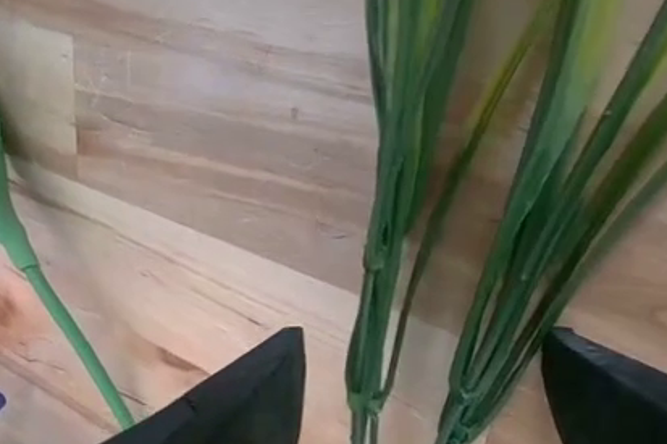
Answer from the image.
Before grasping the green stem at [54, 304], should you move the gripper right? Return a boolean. false
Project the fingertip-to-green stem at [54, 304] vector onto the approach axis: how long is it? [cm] 2.8 cm or so.
